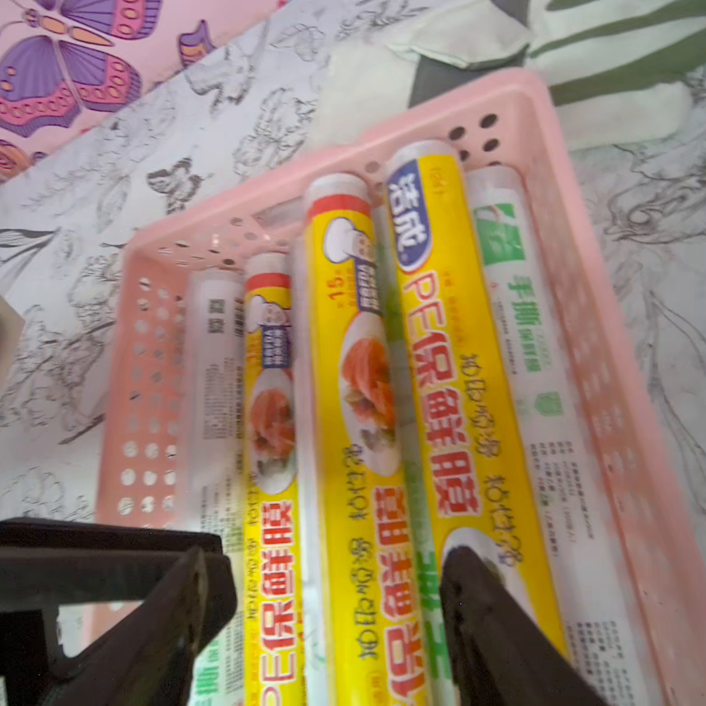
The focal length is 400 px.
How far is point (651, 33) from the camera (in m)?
0.224
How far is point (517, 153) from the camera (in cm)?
20.5
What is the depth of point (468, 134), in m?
0.199
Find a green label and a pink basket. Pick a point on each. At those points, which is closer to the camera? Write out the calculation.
Green label: at (495, 219), depth: about 19.8 cm
Pink basket: at (252, 219), depth: about 24.8 cm
Depths: 19.8 < 24.8
Closer: green label
